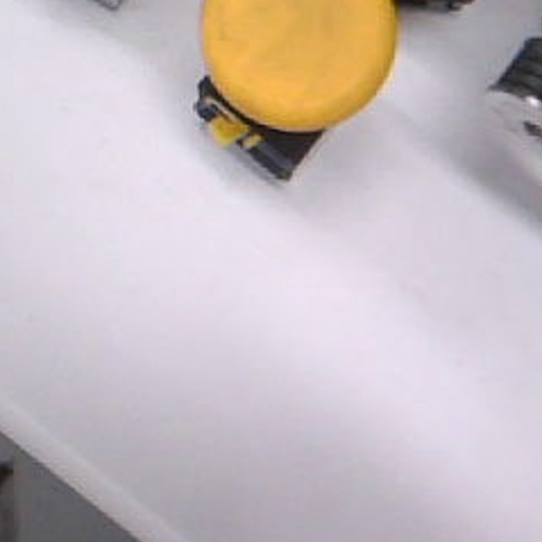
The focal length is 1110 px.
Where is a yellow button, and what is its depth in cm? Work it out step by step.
Position in the image: (295, 7)
Opposite edges: (202, 31), (395, 31)
Size in pixels = 395 - 202 = 193 px
Real size ≈ 3.7 cm
Depth = focal length × real size / size in pixels = 1110 × 3.7 / 193 = 21.3 cm
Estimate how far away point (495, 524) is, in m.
0.282
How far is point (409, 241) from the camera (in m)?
0.285
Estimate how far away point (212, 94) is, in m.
0.247
